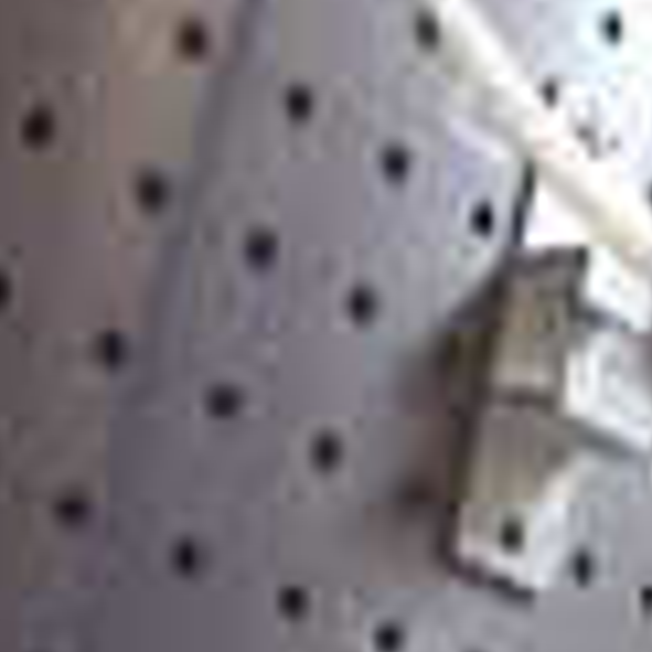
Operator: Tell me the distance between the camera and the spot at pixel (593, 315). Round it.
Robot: The spot at pixel (593, 315) sits about 0.25 metres away.
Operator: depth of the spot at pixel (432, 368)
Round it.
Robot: Looks like 0.25 metres.
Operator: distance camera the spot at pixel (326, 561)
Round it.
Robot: 0.23 metres.
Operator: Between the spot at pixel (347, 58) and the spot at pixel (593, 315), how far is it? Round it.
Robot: 0.07 metres or so.
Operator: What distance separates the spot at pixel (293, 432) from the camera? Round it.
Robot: Roughly 0.23 metres.
